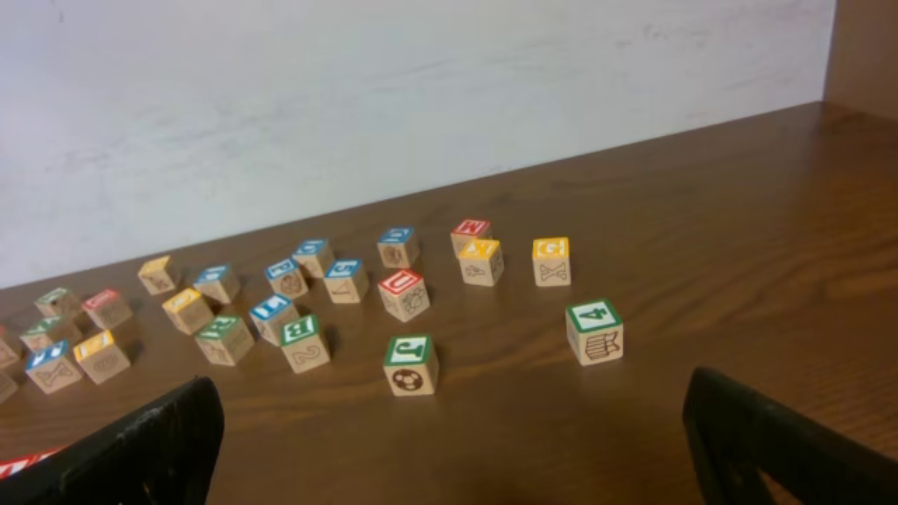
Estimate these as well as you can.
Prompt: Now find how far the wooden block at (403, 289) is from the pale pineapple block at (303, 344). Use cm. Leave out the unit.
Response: 9.0

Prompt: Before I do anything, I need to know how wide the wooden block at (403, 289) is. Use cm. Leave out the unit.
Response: 4.1

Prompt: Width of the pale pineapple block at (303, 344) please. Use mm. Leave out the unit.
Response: 32

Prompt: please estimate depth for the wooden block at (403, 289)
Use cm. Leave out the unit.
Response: 38.3

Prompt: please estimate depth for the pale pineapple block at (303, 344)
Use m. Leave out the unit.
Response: 0.357

